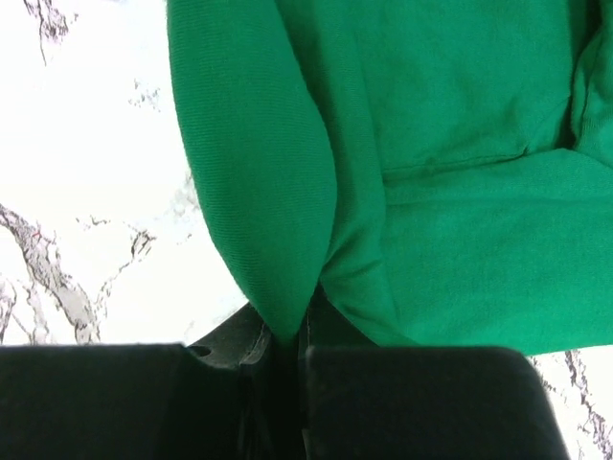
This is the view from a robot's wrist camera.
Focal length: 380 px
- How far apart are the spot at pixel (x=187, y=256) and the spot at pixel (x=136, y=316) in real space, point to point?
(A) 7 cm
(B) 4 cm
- (B) 4 cm
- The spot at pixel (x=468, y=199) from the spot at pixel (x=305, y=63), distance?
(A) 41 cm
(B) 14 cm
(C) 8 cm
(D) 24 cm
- (C) 8 cm
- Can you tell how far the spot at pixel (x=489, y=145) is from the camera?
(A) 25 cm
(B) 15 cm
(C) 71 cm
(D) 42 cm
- (B) 15 cm
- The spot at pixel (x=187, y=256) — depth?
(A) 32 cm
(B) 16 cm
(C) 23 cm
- (B) 16 cm
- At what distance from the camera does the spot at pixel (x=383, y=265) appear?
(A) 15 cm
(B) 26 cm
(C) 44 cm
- (A) 15 cm
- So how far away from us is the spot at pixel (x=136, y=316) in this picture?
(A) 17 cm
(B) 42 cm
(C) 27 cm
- (A) 17 cm
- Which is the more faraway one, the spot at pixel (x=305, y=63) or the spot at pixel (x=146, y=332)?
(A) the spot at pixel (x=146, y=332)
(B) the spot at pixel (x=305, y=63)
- (A) the spot at pixel (x=146, y=332)
